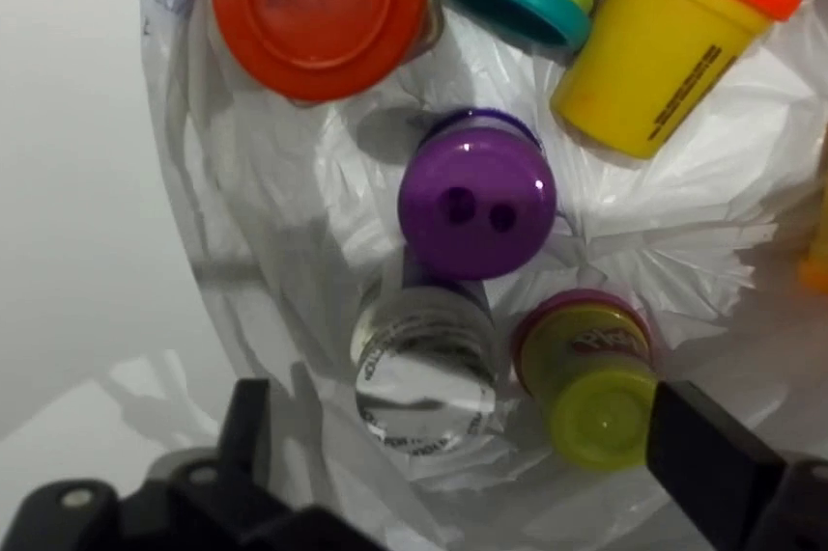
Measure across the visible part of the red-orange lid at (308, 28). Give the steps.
Real size ≈ 4.1 cm
Edge pixels: (219, 28), (419, 28)
Size in pixels = 419 - 219 = 200 px
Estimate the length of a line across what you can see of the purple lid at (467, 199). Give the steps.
Real size ≈ 4.3 cm
Edge pixels: (399, 217), (552, 177)
Size in pixels = √((552 - 399)² + (217 - 177)²) = 158 px
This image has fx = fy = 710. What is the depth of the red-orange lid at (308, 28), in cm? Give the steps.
Depth = focal length × real size / size in pixels = 710 × 4.1 / 200 = 14.6 cm
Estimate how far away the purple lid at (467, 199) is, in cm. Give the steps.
Depth = focal length × real size / size in pixels = 710 × 4.3 / 158 = 19.3 cm
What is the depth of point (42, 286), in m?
0.305
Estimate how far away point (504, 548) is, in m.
0.285
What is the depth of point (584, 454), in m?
0.223
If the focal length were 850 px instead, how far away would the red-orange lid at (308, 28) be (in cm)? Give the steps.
Depth = focal length × real size / size in pixels = 850 × 4.1 / 200 = 17.4 cm
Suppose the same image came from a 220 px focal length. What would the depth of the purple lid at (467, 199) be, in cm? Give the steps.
Depth = focal length × real size / size in pixels = 220 × 4.3 / 158 = 6.0 cm
